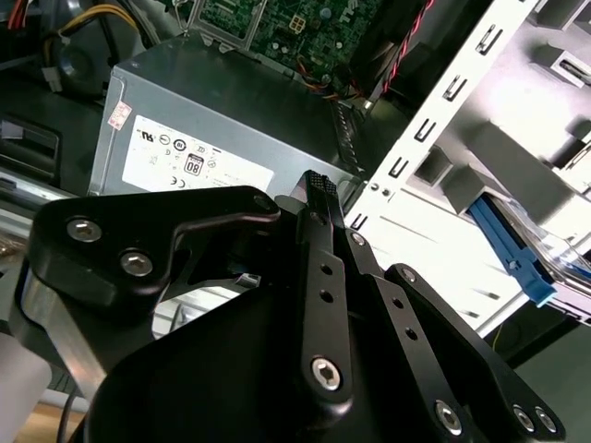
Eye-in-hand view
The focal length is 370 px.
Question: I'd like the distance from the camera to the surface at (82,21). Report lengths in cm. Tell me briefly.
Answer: Estimated at 24.2 centimeters.

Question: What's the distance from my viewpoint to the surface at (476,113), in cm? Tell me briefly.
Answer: 33.7 centimeters, roughly.

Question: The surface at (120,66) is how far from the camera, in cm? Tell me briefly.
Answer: Around 17.5 centimeters.

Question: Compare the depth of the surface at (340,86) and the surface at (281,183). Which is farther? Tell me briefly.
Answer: The farther one is the surface at (340,86).

